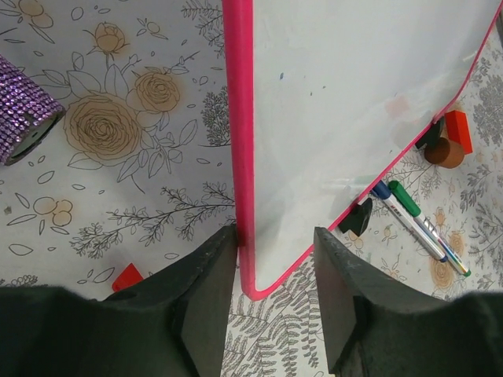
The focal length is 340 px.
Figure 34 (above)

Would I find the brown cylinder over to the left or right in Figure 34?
right
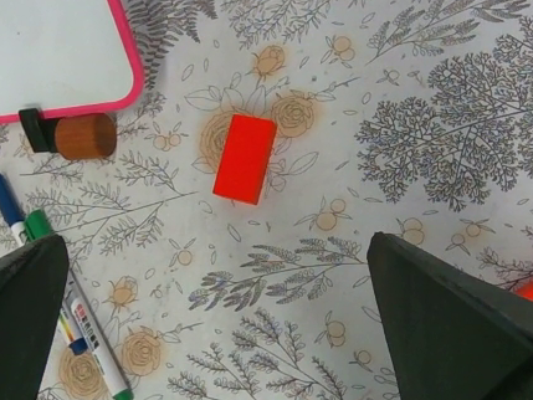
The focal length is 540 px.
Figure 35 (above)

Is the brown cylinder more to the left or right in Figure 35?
left
